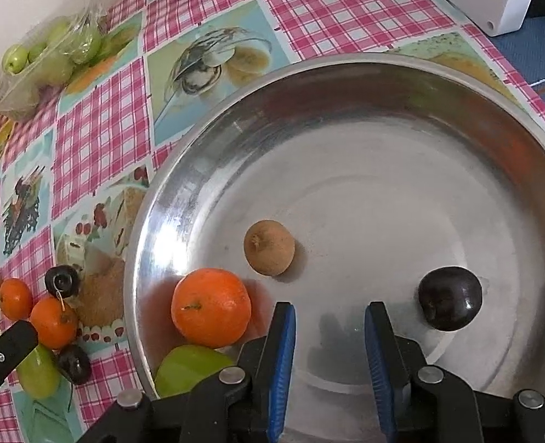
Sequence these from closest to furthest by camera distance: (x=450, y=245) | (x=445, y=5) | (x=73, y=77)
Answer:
1. (x=450, y=245)
2. (x=445, y=5)
3. (x=73, y=77)

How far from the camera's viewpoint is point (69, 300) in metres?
0.227

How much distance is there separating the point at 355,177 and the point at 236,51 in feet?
0.492

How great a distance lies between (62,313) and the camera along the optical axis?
0.197 meters

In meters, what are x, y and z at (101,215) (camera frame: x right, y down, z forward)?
(-0.133, -0.005, 0.236)

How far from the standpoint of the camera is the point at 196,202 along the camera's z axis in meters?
0.194

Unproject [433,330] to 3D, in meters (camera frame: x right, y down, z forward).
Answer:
(0.077, 0.054, 0.144)

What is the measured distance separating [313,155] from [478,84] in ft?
0.333

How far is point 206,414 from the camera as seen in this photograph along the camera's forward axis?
0.225 feet

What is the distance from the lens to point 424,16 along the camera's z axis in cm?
20.5

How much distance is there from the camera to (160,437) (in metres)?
0.070

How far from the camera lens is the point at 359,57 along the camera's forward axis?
0.166 metres

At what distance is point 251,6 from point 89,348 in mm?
309

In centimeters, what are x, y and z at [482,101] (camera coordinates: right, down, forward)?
(10.5, -6.3, 13.9)

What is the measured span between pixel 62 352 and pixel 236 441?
193mm

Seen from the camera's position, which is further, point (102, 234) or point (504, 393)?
point (102, 234)

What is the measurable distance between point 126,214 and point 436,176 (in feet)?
0.670

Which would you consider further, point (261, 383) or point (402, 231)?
point (402, 231)

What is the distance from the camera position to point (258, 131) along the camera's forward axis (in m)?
0.194

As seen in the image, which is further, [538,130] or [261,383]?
[538,130]

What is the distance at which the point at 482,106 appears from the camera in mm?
141

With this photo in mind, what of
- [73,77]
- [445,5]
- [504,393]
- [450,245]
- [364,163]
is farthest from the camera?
[73,77]

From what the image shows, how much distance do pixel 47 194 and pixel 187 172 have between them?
0.194 meters
